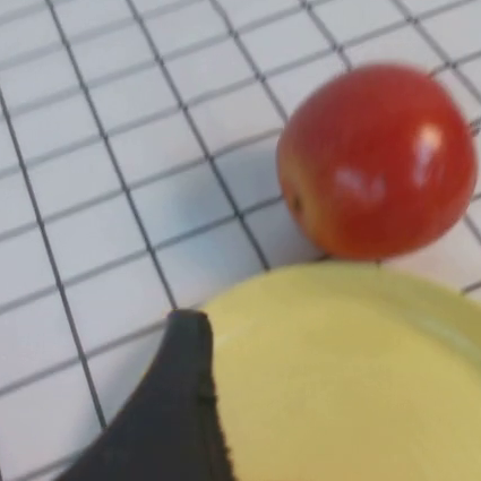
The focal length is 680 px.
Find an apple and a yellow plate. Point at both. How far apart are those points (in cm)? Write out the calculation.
Apple: at (377, 153), depth: about 27.0 cm
Yellow plate: at (359, 372), depth: about 30.1 cm
Difference in the image plane: about 9.3 cm
Depth difference = 30.1 - 27.0 = 3.1 cm
Distance = sqrt(difference in the image plane^2 + depth difference^2) = sqrt(9.3^2 + 3.1^2) = 9.8 cm
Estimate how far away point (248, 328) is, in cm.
31.4
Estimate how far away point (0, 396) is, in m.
0.326
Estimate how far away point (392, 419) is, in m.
0.289
